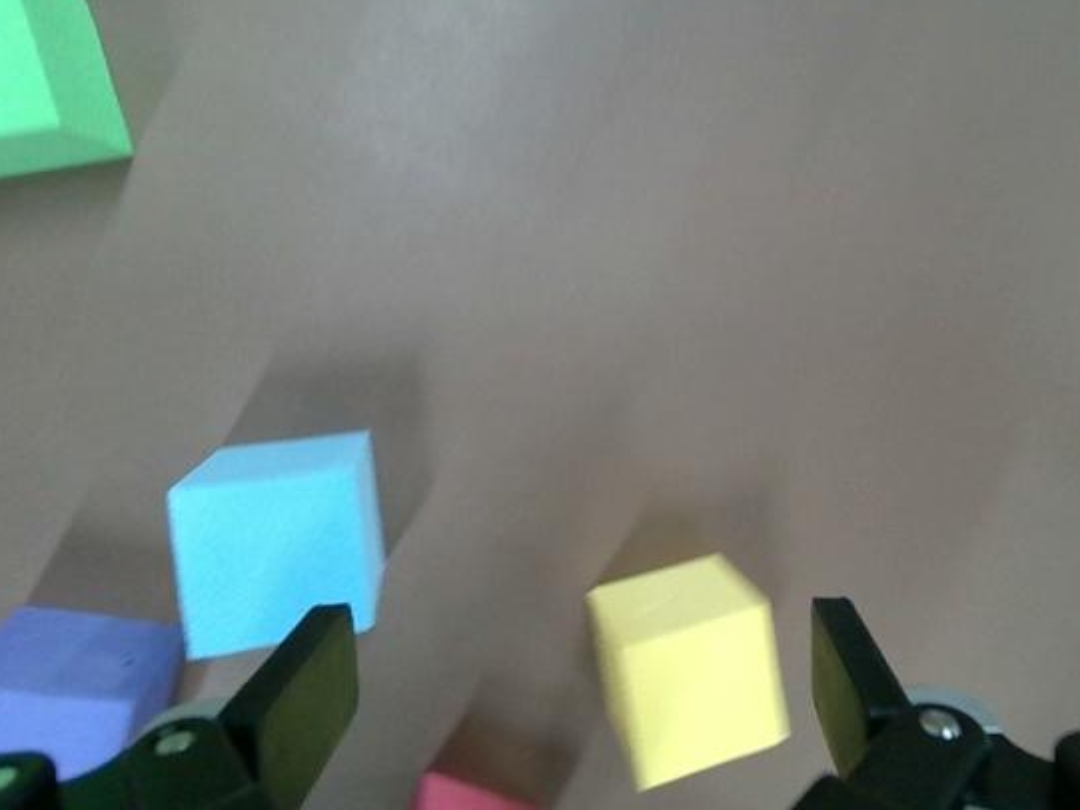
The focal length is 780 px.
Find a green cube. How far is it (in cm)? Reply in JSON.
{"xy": [40, 62], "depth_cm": 23.8}
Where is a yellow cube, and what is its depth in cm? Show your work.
Location: (685, 667)
Opposite edges: (662, 566), (718, 762)
Size in the image = √((718 - 662)² + (762 - 566)²) = 204 px
Actual size ≈ 8.4 cm
Distance = focal length · actual size / size in the image = 780 · 8.4 / 204 = 32.1 cm
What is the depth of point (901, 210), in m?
0.377
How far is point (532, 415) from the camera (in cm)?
34.3
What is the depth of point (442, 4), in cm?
32.0
